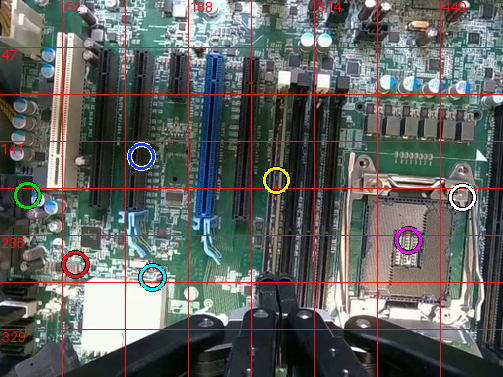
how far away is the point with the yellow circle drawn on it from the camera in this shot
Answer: I'd estimate 0.191 m.
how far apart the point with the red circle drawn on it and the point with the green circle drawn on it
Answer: Best guess: 0.048 m.
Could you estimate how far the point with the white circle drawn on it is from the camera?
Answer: It's about 0.188 m away.
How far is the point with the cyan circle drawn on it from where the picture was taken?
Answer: Roughly 0.195 m.
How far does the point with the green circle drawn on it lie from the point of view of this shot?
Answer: The depth is 0.192 m.
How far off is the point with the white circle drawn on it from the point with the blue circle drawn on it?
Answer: It comes to 0.182 m.
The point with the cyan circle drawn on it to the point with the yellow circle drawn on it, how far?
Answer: ~0.091 m
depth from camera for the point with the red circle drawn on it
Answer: Roughly 0.194 m from the viewpoint.
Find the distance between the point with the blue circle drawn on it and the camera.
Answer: Close to 0.192 m.
